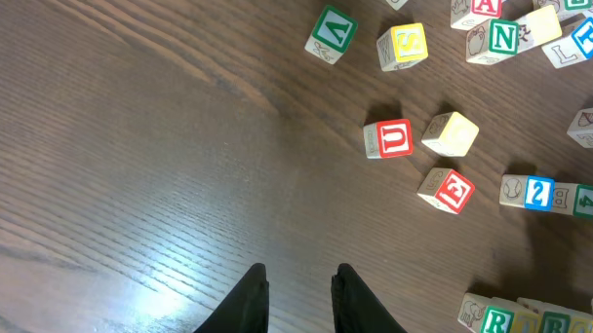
How much distance separates the camera from pixel (19, 35) (meters)? Tell me briefly.
=> It's 0.248 metres away.
How far away from the viewer does pixel (345, 141) sit (meters)? Tell me briefly.
=> I'd estimate 0.289 metres.
camera to pixel (404, 158) distance pls
Use meters. Tell me briefly.
=> Looks like 0.298 metres.
Estimate the camera's range to pixel (587, 204). Use meters. Tell me briefly.
=> I'd estimate 0.295 metres.
Estimate the camera's range to pixel (102, 248). Use meters. Tell me briefly.
=> Its depth is about 0.259 metres.
depth of pixel (201, 292)
Use meters. Tell me briefly.
=> Roughly 0.272 metres from the viewpoint.
distance from camera to pixel (138, 260) (meters)? Tell me briefly.
=> It's about 0.264 metres away.
